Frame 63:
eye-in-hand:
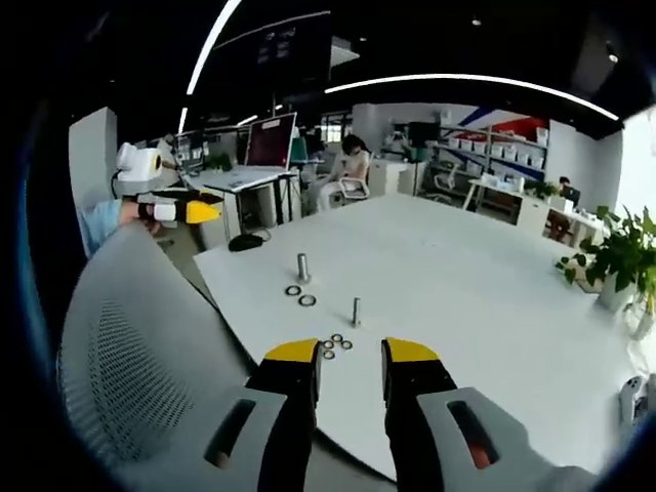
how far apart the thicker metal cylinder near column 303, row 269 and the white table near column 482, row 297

407 mm

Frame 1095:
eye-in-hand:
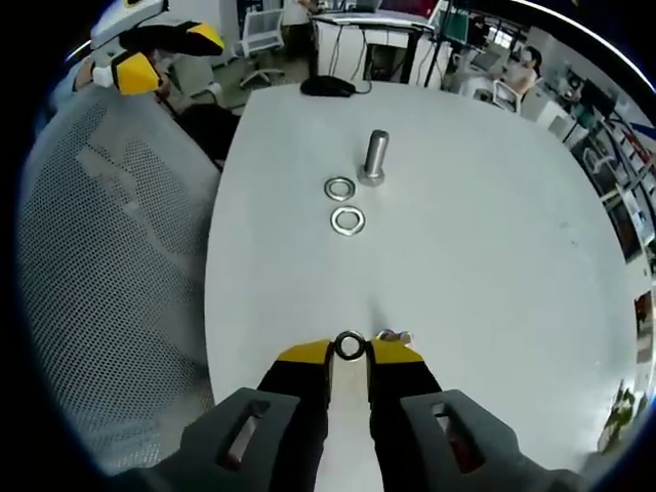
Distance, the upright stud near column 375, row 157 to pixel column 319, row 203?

80 mm

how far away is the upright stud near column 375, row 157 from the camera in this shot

215 mm

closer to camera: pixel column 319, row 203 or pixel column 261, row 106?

pixel column 319, row 203

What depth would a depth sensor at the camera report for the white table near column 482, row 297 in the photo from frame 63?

404 mm

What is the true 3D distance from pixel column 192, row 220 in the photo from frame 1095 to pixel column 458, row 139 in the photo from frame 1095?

440 mm

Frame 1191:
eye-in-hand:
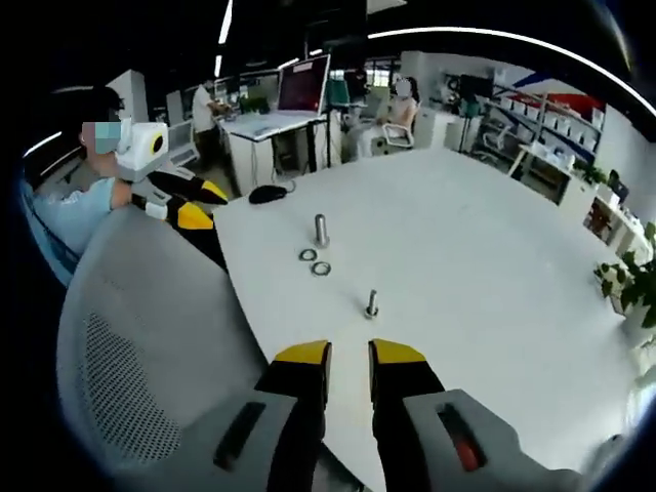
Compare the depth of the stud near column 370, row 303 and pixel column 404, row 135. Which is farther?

pixel column 404, row 135

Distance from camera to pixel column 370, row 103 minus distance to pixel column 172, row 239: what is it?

2985 mm

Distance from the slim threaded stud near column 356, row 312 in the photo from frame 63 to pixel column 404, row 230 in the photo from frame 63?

497 mm

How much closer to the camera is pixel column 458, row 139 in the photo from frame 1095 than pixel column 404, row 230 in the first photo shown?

444 mm

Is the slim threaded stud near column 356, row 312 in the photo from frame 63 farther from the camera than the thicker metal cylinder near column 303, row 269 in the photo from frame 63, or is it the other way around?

the thicker metal cylinder

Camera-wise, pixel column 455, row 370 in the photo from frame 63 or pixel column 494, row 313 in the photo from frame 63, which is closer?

pixel column 455, row 370 in the photo from frame 63

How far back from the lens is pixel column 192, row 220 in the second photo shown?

217 mm

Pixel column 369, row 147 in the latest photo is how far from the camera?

2182 mm

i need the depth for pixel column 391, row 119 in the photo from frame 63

5567 mm

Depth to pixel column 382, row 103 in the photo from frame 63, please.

5419 mm

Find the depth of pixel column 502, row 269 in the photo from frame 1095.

208 mm

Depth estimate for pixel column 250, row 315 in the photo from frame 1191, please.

310 mm

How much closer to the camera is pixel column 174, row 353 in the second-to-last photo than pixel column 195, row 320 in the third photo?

87 mm

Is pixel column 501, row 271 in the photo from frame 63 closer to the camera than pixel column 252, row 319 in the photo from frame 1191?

no

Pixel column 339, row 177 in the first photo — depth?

2511 mm

